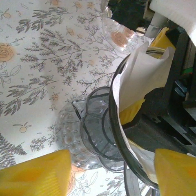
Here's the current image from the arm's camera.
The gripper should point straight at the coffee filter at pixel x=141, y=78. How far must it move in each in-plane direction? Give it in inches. right: 0.8 inches / up: 1.4 inches
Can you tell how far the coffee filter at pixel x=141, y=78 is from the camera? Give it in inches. roughly 4.5 inches
